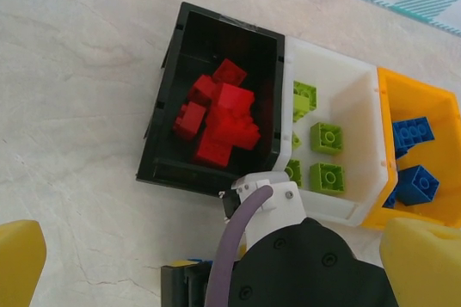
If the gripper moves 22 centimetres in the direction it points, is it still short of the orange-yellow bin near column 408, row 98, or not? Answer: yes
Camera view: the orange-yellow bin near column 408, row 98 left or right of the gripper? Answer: right
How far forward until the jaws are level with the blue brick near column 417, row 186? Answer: 24.5 centimetres
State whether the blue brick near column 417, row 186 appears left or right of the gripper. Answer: right
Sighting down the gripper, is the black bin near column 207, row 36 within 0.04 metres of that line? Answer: yes
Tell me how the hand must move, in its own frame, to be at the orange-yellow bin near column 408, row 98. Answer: 25.3 centimetres to the right, 10.1 centimetres down and 32.1 centimetres forward
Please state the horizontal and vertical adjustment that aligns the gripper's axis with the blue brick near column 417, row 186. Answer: 24.4 centimetres to the right and 18.0 centimetres down
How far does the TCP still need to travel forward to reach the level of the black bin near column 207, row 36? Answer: 31.2 centimetres
